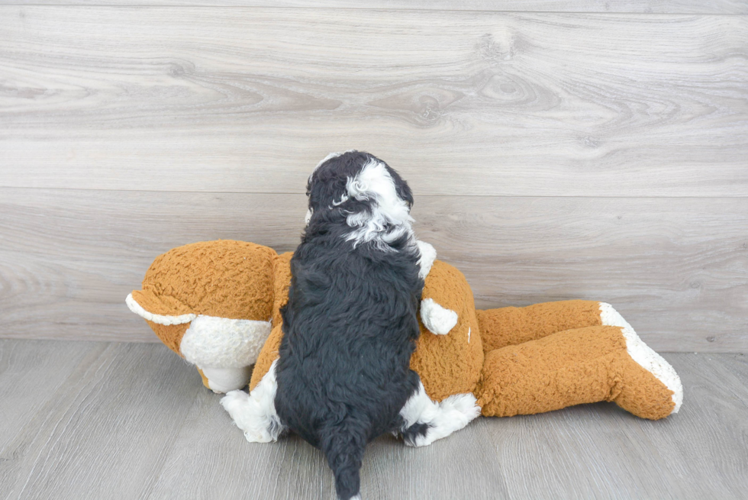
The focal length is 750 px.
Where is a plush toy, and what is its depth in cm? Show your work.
Position in the image: (447, 347)
Endpoints: (130, 294), (676, 378)
Span in pixels = √((676 − 130)² + (378 − 294)²) = 552 px
True span ≈ 60.0 cm
Depth = focal length × true span ÷ span in pixels = 750 × 60.0 ÷ 552 = 81.5 cm
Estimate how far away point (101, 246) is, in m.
0.944
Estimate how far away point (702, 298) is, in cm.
95.0
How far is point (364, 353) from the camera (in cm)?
71.2
